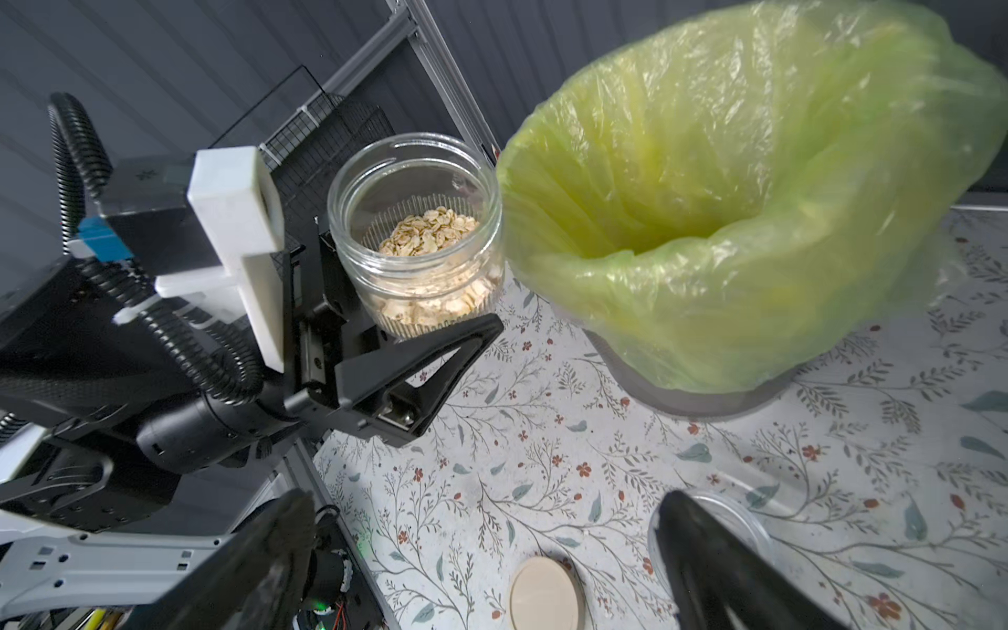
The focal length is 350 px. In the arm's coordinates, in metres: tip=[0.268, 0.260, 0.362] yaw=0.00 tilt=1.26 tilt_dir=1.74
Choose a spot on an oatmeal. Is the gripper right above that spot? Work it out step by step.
Oatmeal: pixel (431, 229)
Spot straight below the gripper: (676, 623)
Offset right in the image ~ -0.024 m
Offset up in the image ~ 0.117 m
Image right, in the arm's axes = (cos(yaw), sin(yaw)) = (cos(0.00), sin(0.00)) = (1.000, 0.000)
Image up, in the arm's axes = (-sin(yaw), cos(yaw)) = (0.000, 1.000)
Move = offset right * image right + offset up * image up = -0.024 * (1.000, 0.000) + 0.117 * (0.000, 1.000) = (-0.024, 0.117) m
Target = tip + move = (0.268, 0.260) + (-0.024, 0.117) = (0.244, 0.377) m
Distance to move = sqrt((-0.024)**2 + 0.117**2) = 0.119 m
Lined up (within 0.02 m)? 0.119 >= 0.02, so no
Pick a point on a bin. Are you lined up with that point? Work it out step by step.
Bin: pixel (683, 384)
Spot straight below the gripper: (676, 623)
Offset right in the image ~ 0.065 m
Offset up in the image ~ 0.103 m
Image right, in the arm's axes = (cos(yaw), sin(yaw)) = (cos(0.00), sin(0.00)) = (1.000, 0.000)
Image up, in the arm's axes = (-sin(yaw), cos(yaw)) = (0.000, 1.000)
Move = offset right * image right + offset up * image up = 0.065 * (1.000, 0.000) + 0.103 * (0.000, 1.000) = (0.065, 0.103) m
Target = tip + move = (0.268, 0.260) + (0.065, 0.103) = (0.333, 0.363) m
Distance to move = sqrt(0.065**2 + 0.103**2) = 0.122 m
Lined up (within 0.02 m)? 0.122 >= 0.02, so no
